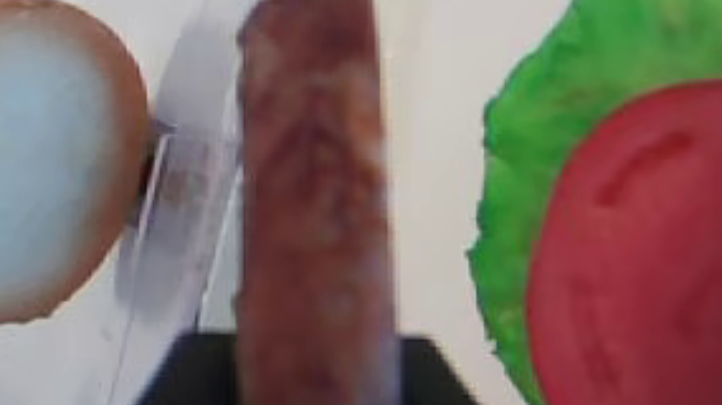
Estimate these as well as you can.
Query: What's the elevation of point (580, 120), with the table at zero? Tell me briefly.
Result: Its height is 2.1 cm.
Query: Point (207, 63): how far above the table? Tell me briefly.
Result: It's 0.0 cm up.
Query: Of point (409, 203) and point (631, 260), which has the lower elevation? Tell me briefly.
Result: Point (409, 203) is lower.
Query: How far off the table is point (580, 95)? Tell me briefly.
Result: Its height is 2.1 cm.
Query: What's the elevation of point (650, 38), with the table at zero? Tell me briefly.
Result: It's 2.0 cm up.
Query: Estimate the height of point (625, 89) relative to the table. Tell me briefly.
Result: Its height is 2.0 cm.
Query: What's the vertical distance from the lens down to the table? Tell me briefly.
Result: It's 25.7 cm up.
